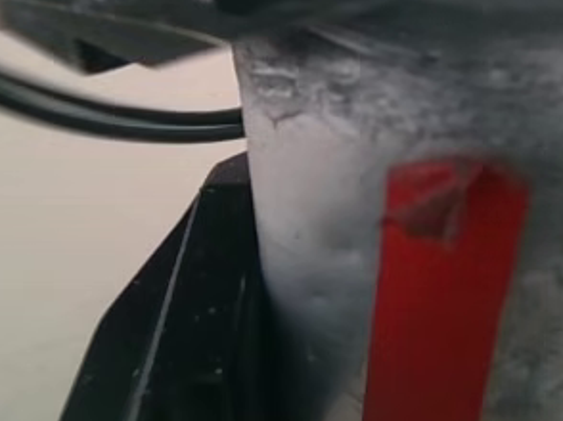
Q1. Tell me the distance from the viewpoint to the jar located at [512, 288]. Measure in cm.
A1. 5.7cm

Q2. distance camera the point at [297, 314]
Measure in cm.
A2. 6.7cm

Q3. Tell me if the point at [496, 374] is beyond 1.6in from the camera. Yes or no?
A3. yes

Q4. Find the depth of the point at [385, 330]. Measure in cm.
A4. 6.1cm

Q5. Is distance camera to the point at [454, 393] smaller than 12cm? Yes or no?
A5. yes

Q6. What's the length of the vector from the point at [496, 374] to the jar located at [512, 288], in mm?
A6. 8mm

